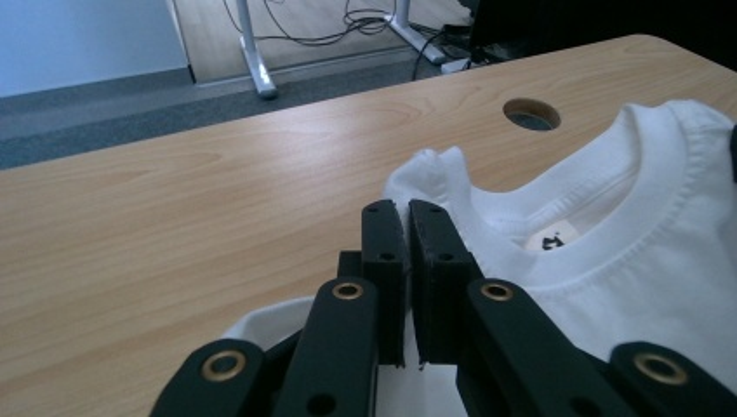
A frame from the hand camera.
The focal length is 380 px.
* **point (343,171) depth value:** 27.2 cm
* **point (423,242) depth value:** 8.6 cm
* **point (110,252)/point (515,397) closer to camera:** point (515,397)
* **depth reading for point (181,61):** 148.4 cm
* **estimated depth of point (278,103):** 144.6 cm
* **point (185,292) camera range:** 20.4 cm
